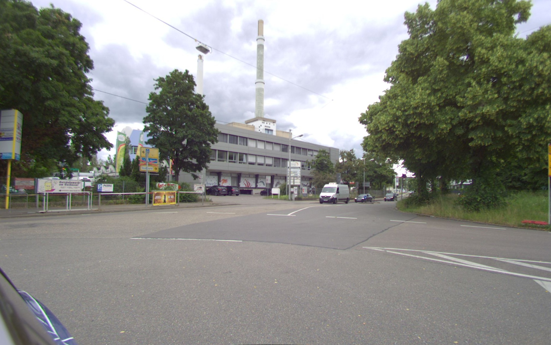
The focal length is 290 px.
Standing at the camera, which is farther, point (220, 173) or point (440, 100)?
point (220, 173)

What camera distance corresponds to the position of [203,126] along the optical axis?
24579 millimetres

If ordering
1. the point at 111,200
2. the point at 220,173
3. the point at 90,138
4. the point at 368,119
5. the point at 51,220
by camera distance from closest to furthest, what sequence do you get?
the point at 51,220
the point at 90,138
the point at 111,200
the point at 368,119
the point at 220,173

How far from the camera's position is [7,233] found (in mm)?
8122

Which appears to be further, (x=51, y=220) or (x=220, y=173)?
(x=220, y=173)

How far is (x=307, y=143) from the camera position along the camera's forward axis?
232 feet

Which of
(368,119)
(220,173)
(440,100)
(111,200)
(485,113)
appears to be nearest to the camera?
(485,113)

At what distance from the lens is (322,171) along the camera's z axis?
5140cm

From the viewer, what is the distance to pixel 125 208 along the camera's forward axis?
685 inches

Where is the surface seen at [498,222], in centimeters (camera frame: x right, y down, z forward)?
(1062, 229, 1337)

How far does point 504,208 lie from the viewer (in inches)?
592

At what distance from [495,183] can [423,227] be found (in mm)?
8379

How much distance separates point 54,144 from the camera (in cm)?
2226

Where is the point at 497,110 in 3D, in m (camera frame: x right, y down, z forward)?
(10.43, -2.71, 13.20)

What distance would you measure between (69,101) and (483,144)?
22670mm

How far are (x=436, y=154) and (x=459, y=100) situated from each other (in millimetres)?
8776

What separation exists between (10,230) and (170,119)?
1674 centimetres

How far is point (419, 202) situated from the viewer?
991 inches

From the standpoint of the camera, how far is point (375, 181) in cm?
7369

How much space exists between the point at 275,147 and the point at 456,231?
53.6 metres

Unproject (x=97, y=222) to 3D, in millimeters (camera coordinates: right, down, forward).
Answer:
(-6350, 1818, 10484)

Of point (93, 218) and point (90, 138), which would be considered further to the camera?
point (90, 138)

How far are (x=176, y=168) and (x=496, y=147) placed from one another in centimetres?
2326
